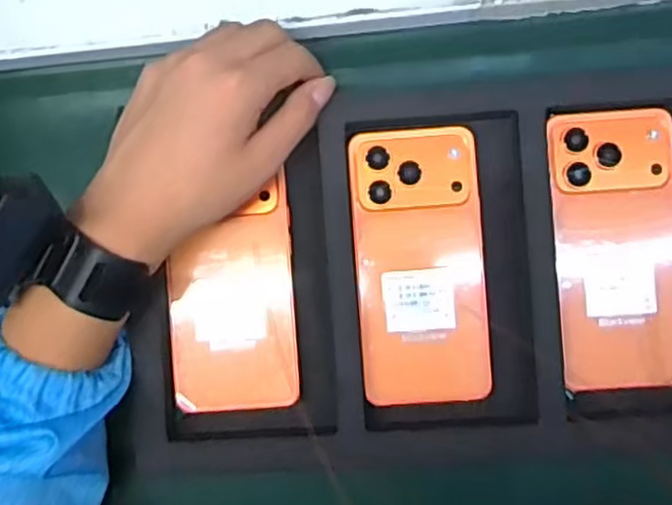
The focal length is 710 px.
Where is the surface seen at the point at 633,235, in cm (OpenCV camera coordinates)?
(17.6, -1.0, 41.9)

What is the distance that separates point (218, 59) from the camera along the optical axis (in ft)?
1.214

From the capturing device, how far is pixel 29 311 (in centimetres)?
38.1

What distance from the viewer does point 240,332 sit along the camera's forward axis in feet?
1.411

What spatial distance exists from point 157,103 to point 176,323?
13.4 centimetres

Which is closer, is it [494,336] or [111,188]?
[111,188]

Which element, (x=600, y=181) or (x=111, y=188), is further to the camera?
(x=600, y=181)

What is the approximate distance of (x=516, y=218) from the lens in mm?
414

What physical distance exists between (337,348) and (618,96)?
0.225 metres

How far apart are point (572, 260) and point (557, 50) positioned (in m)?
0.133

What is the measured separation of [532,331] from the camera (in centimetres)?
41.2

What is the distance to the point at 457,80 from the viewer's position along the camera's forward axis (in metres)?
0.433

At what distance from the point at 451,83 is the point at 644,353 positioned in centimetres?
19.7

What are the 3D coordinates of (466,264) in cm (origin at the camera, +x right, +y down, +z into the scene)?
(7.8, 0.7, 42.4)

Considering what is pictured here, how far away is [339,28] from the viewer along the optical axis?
427 millimetres

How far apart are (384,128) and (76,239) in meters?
0.185

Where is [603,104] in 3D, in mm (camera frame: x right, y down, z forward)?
(160, -89, 424)

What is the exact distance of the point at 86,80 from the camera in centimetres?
46.4

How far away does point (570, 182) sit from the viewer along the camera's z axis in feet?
1.374

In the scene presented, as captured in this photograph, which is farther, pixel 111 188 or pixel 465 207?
pixel 465 207

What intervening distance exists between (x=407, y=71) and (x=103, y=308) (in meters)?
0.227
